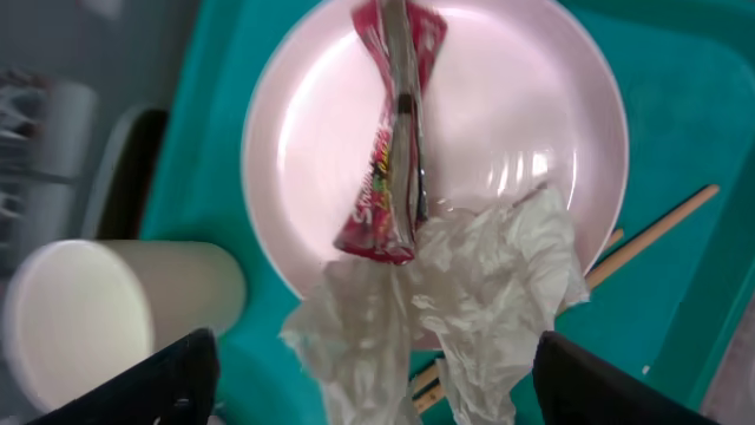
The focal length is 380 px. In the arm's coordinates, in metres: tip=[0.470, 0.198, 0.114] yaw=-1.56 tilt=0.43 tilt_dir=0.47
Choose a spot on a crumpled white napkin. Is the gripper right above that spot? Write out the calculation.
Crumpled white napkin: at (473, 294)
Where the gripper would land: (411, 277)
Offset right in the image ≈ 0.028 m
Offset up in the image ≈ -0.006 m
Image right, in the arm's axes = (cos(yaw), sin(yaw)) = (cos(-1.56), sin(-1.56)) = (0.011, -1.000)
Image up, in the arm's axes = (-sin(yaw), cos(yaw)) = (1.000, 0.011)
Move = offset right × image right + offset up × image up = 0.028 × (0.011, -1.000) + (-0.006) × (1.000, 0.011) = (-0.006, -0.028) m
New position = tip + move = (0.470, 0.198) + (-0.006, -0.028) = (0.464, 0.170) m
Length of the move = √((-0.006)² + (-0.028)²) = 0.029 m
Lined up (within 0.02 m)? 0.029 ≥ 0.02, so no
